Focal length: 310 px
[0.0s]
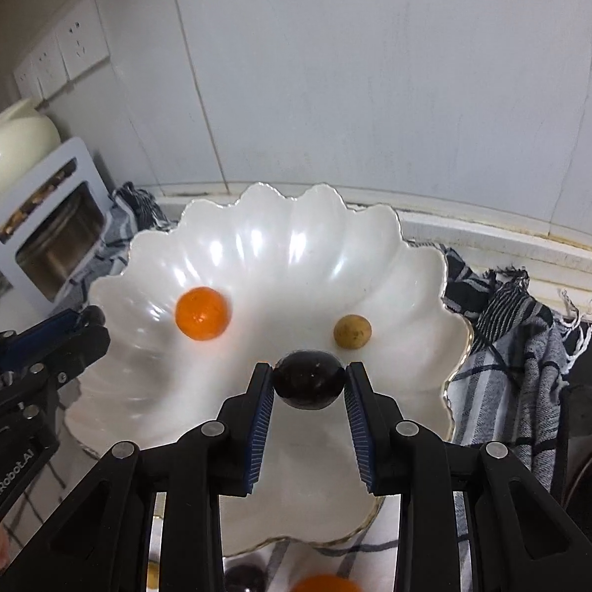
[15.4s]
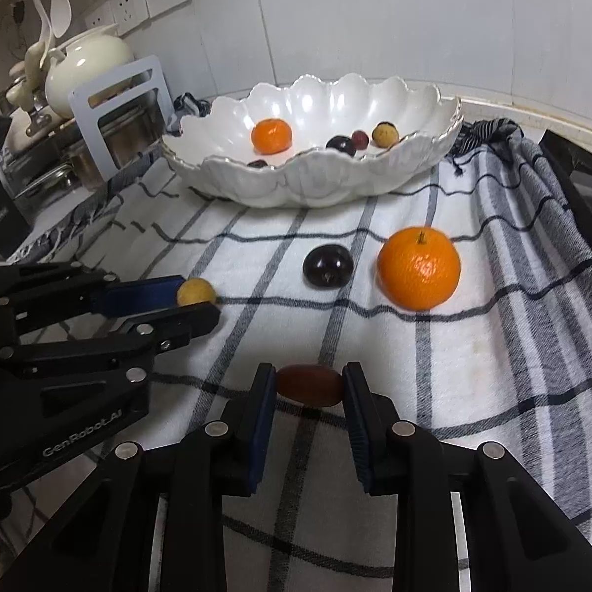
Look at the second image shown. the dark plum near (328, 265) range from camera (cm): 16.8
